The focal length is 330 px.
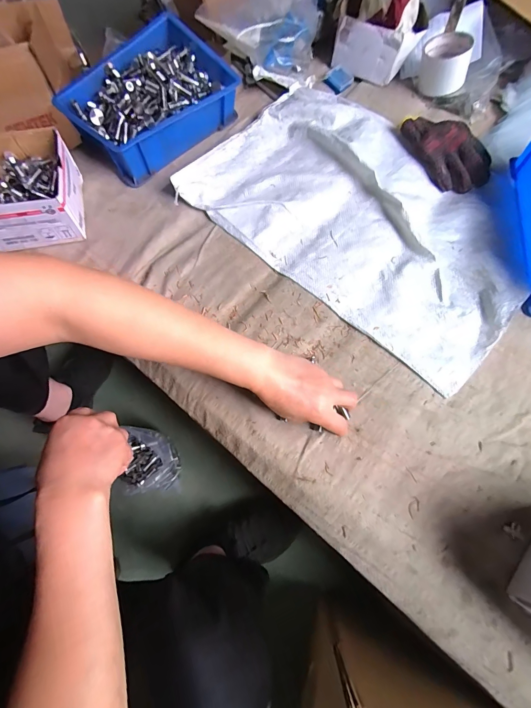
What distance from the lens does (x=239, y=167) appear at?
1.878ft

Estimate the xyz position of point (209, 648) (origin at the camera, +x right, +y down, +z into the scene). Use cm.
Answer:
(-4.1, 21.7, 24.1)

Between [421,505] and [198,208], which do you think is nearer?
[421,505]

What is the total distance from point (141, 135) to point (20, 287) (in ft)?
1.33

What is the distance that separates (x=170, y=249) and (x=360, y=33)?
0.55m

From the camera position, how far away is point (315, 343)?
457mm

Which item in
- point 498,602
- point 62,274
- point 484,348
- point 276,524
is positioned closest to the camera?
point 62,274

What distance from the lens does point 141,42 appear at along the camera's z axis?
0.54 m

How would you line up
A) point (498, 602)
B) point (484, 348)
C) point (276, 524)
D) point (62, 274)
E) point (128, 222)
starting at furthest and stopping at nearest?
point (276, 524)
point (128, 222)
point (484, 348)
point (498, 602)
point (62, 274)

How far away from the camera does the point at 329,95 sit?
625mm

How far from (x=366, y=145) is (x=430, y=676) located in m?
0.77

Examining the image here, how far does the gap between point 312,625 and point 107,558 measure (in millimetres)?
470

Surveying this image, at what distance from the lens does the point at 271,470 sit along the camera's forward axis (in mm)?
405

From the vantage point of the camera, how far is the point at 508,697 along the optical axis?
0.33 meters

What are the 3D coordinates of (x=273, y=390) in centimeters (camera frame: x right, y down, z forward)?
(0.9, 3.9, 34.7)

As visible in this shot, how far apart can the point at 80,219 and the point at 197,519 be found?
56.8cm

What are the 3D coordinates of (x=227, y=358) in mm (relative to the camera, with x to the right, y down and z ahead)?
(-37, 4, 315)

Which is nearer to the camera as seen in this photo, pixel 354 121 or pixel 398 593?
pixel 398 593

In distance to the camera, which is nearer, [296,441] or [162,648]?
[162,648]

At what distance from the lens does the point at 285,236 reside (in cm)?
52.6

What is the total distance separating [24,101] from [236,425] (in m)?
1.02

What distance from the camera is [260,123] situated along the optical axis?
59.5 centimetres

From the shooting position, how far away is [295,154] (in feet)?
1.92
